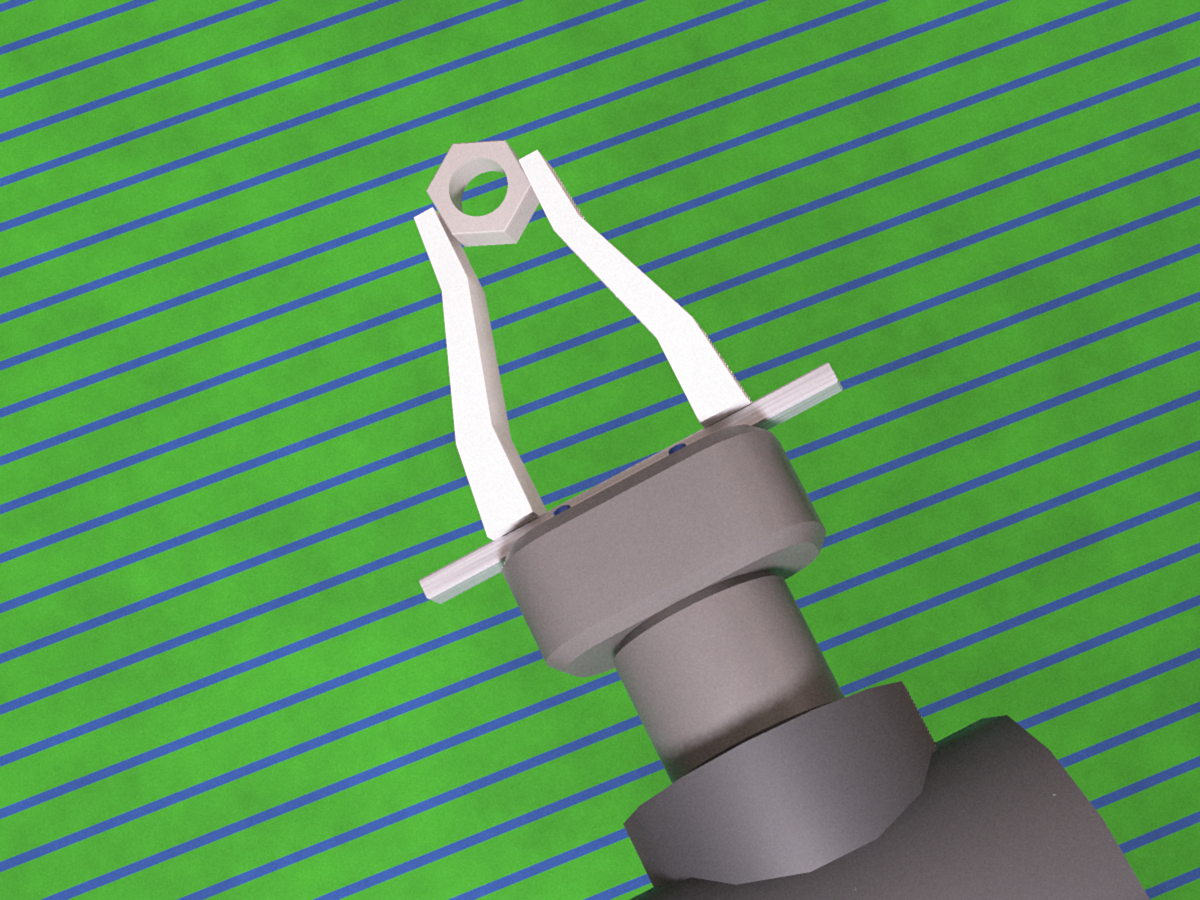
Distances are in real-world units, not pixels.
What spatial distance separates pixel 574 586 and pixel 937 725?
1.028 meters

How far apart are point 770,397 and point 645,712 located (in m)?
0.089

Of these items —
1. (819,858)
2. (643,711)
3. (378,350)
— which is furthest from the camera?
(378,350)

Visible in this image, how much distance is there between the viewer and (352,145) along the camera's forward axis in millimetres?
1814

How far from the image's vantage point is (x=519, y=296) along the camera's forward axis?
70.03 inches

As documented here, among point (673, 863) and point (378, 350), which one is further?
point (378, 350)

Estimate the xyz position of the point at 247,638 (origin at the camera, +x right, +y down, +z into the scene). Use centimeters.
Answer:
(-22.1, 11.8, 169.8)

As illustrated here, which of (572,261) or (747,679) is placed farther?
(572,261)

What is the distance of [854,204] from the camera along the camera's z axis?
1.805m

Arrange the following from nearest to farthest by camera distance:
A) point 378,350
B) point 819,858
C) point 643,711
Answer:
1. point 819,858
2. point 643,711
3. point 378,350

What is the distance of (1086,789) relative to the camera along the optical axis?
5.492ft

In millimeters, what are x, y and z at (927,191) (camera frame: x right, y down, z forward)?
(219, -173, 1809)

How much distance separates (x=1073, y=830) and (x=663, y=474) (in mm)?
137

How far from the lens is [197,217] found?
1.794m

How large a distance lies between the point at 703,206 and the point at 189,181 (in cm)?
34.3

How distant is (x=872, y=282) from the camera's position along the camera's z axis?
1.786 meters

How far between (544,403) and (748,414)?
3.438ft

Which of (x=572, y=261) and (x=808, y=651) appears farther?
(x=572, y=261)

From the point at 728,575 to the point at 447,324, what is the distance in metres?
0.106

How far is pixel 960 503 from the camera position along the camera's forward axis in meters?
1.736

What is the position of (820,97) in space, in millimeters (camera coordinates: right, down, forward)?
(149, -239, 1831)

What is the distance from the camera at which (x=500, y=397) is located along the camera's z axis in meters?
0.737

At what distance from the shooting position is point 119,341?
1763 mm
